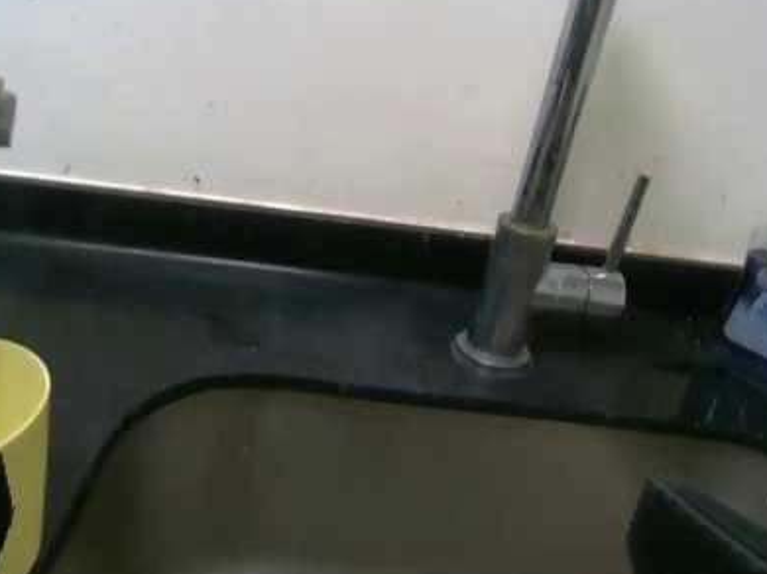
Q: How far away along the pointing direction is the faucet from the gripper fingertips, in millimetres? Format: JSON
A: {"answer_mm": 278}
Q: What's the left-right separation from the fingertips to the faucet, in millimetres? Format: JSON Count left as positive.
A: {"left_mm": -107}
